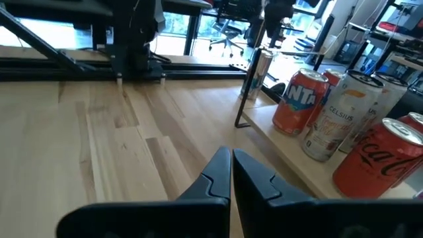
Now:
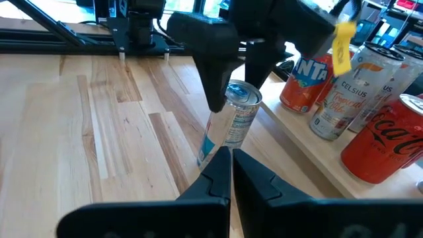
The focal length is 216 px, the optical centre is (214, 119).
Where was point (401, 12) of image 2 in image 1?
[383, 34]
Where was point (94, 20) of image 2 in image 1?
[92, 46]
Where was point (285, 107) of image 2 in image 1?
[278, 130]
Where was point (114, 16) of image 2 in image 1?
[112, 42]
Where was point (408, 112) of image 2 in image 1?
[390, 136]
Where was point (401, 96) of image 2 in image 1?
[383, 120]
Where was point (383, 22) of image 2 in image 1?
[368, 43]
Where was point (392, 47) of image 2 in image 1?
[374, 73]
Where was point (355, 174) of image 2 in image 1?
[347, 195]
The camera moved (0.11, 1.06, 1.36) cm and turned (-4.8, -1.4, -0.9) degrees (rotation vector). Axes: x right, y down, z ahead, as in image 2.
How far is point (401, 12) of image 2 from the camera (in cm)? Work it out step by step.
Match in image 1: (383, 34)
Lens distortion: small
Corrected for the turn = (383, 34) rotated by (4.8, 1.4, 0.9) degrees = (400, 13)
Parallax in x = 400 - 401 = -1 px, too small to triangulate
Estimated depth ≈ 267.9 cm
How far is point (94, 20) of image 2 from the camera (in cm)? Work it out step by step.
Match in image 1: (92, 46)
Lens distortion: small
Corrected for the turn = (92, 46) rotated by (4.8, 1.4, 0.9) degrees = (96, 24)
Parallax in y = 24 - 20 = 4 px, too small to triangulate
Estimated depth ≈ 63.1 cm
